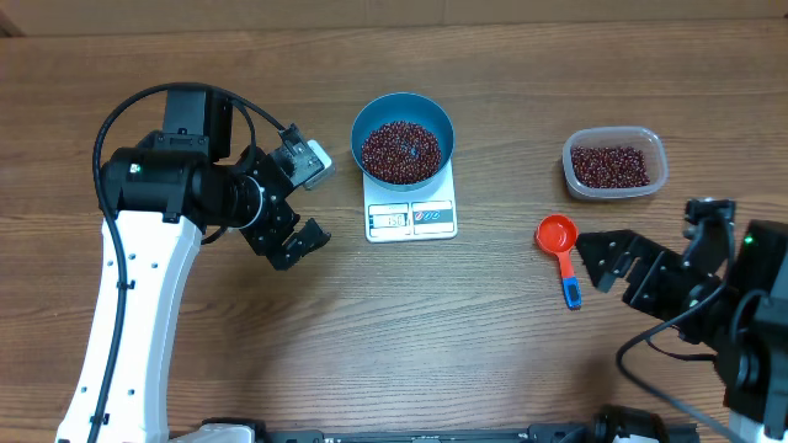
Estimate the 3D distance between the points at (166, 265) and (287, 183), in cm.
29.8
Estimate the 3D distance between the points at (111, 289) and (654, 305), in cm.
49.0
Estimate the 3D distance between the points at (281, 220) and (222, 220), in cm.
6.5
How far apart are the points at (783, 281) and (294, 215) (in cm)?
43.9
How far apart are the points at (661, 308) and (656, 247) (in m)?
0.06
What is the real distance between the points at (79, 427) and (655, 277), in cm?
50.5
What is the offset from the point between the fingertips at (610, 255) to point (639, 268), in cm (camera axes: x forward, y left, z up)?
1.6, -4.1, -1.7
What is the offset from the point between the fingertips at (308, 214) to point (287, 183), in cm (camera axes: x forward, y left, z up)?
0.6, 2.7, 3.9
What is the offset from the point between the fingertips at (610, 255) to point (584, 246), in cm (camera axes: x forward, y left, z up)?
-3.4, 4.2, 1.2
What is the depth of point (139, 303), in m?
0.41
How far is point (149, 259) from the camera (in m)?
0.42
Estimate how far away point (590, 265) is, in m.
0.59
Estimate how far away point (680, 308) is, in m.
0.53
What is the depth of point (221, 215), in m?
0.55
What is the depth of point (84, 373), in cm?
39.5
